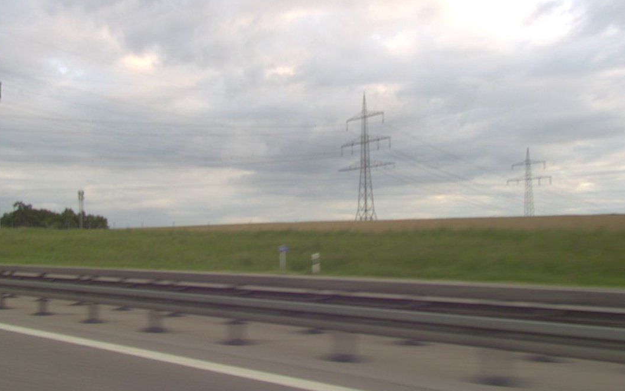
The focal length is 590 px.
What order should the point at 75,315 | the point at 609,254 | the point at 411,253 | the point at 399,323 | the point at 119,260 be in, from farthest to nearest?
the point at 119,260 → the point at 411,253 → the point at 609,254 → the point at 75,315 → the point at 399,323

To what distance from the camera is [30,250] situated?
177 feet

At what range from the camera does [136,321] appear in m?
11.8

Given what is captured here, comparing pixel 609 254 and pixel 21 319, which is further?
pixel 609 254

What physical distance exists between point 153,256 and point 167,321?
29.7m

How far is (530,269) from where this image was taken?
2422 centimetres

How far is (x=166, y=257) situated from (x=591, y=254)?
83.4 ft

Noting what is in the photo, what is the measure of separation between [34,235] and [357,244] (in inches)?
1828

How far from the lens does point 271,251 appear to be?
124 feet

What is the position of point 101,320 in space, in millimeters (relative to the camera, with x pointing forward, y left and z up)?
(11455, 4247, -2438)

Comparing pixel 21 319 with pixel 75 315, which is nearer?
pixel 21 319

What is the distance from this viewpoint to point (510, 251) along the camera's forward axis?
1025 inches

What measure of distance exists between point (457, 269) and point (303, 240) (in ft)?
56.3

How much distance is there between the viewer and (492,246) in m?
30.1

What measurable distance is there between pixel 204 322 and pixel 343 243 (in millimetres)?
23653

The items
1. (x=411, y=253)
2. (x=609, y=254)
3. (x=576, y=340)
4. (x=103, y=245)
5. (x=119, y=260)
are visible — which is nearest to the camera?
(x=576, y=340)

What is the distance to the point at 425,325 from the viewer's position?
21.9 feet

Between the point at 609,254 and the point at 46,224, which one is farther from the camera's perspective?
the point at 46,224

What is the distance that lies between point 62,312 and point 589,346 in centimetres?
1154

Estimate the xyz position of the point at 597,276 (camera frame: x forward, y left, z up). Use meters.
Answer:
(21.86, -10.21, -2.89)

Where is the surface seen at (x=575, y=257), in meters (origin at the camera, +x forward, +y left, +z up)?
(23.80, -10.28, -2.43)

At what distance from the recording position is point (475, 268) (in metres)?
25.8

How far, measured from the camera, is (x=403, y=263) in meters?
28.2
